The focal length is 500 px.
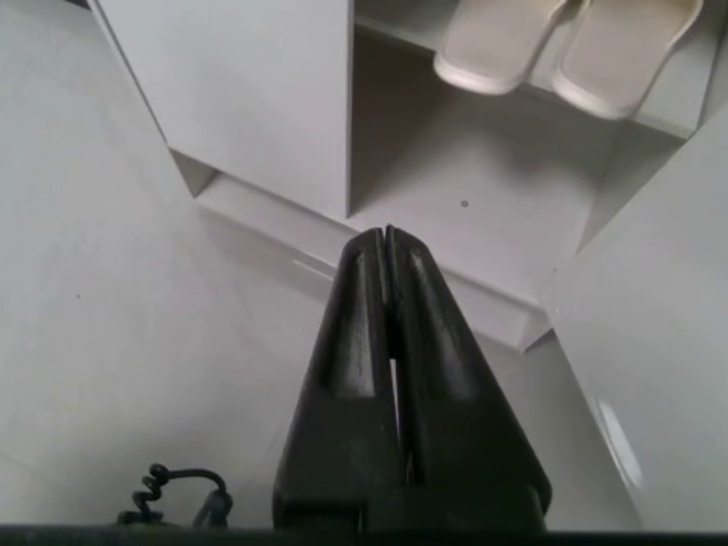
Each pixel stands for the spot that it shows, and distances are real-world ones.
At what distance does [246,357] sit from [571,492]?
1.572 ft

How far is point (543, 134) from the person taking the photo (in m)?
0.709

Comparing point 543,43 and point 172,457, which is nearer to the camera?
point 543,43

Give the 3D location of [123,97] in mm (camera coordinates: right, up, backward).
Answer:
(-465, 338, -937)

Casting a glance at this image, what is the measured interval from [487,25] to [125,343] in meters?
0.659

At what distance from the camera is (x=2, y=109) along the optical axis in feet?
3.094

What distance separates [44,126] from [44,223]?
8.83 inches

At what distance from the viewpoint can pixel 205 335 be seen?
2.461ft

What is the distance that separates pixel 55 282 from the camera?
31.18 inches

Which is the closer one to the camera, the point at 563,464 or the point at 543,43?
the point at 543,43

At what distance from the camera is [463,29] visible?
17.40 inches

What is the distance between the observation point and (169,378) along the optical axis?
729mm

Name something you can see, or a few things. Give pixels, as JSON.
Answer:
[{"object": "white slippers", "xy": [616, 58]}]

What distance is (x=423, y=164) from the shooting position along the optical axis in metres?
0.695

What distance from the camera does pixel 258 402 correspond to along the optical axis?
28.06 inches

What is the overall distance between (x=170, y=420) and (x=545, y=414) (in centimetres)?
52.9

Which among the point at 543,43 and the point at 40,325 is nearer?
the point at 543,43

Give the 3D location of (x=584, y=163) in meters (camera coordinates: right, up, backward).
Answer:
(0.300, 0.151, -0.687)
